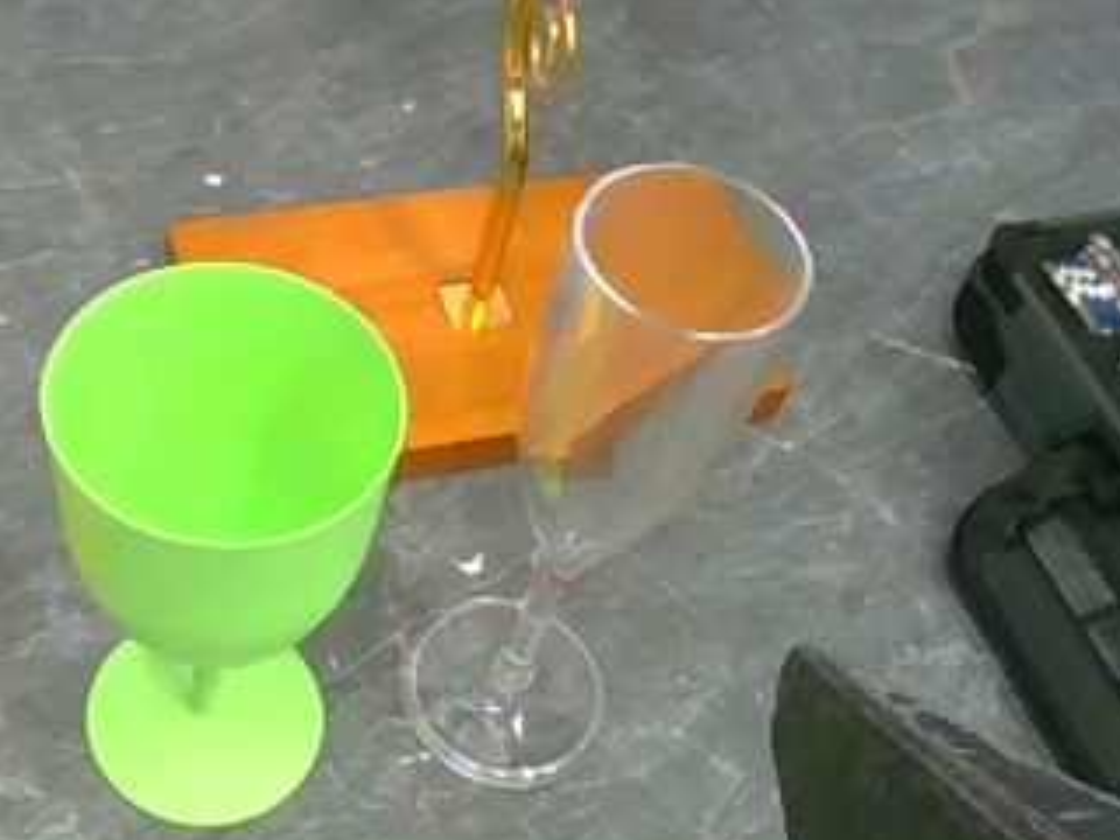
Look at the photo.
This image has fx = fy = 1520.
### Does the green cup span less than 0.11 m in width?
Yes.

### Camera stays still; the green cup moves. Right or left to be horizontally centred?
Right.

